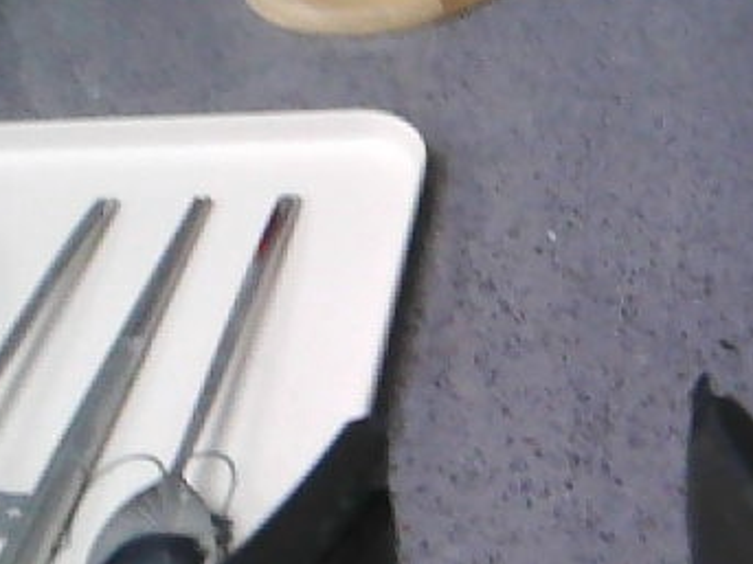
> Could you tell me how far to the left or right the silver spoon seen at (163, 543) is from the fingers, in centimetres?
left 10.1 centimetres
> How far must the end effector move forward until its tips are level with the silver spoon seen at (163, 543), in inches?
5.7 inches
